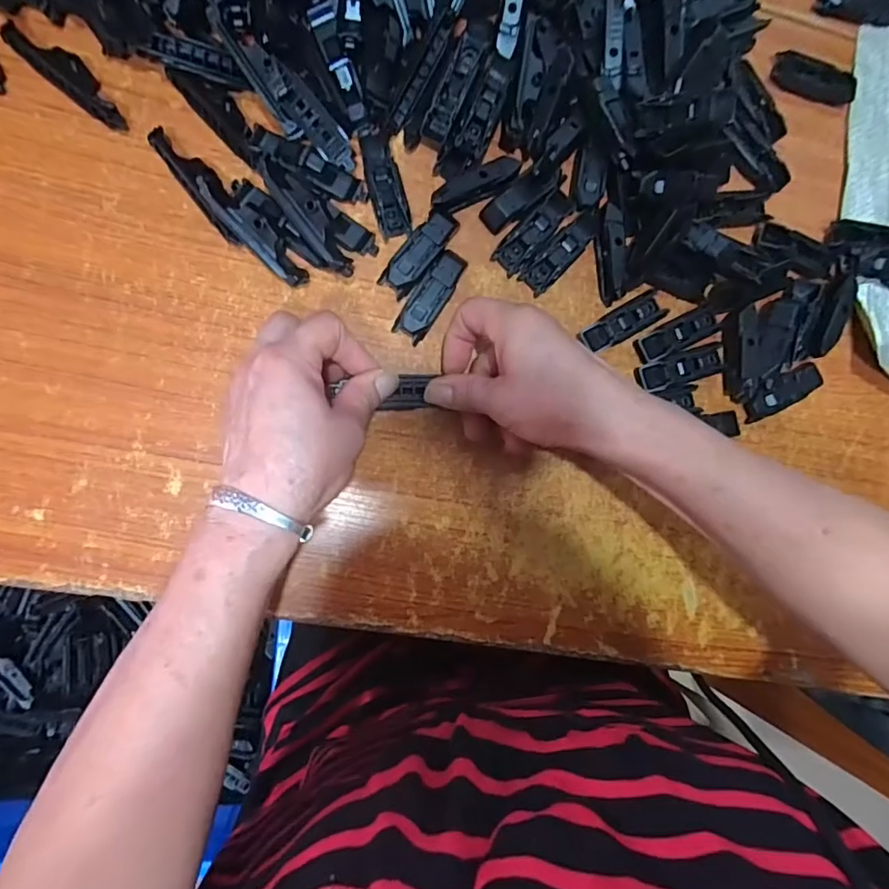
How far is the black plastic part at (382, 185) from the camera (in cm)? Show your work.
Edge pixels: (370, 131), (398, 237)
Actual size ~ 7.3 cm
Apparent size = sqrt((398 - 370)**2 + (237 - 131)**2) = 110 px
Focal length ~ 520 px
Distance = focal length * actual size / apparent size = 520 * 7.3 / 110 = 34.5 cm
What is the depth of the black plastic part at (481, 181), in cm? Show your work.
Edge pixels: (431, 203), (521, 164)
Actual size ~ 6.5 cm
Apparent size = sqrt((521 - 431)**2 + (203 - 164)**2) = 98 px
Distance = focal length * actual size / apparent size = 520 * 6.5 / 98 = 34.5 cm
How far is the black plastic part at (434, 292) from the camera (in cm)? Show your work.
Edge pixels: (457, 255), (404, 334)
Actual size ~ 6.4 cm
Apparent size = sqrt((457 - 404)**2 + (334 - 255)**2) = 95 px
Distance = focal length * actual size / apparent size = 520 * 6.4 / 95 = 35.0 cm
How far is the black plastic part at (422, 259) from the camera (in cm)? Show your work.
Edge pixels: (449, 214), (390, 289)
Actual size ~ 6.3 cm
Apparent size = sqrt((449 - 390)**2 + (289 - 214)**2) = 95 px
Distance = focal length * actual size / apparent size = 520 * 6.3 / 95 = 34.5 cm
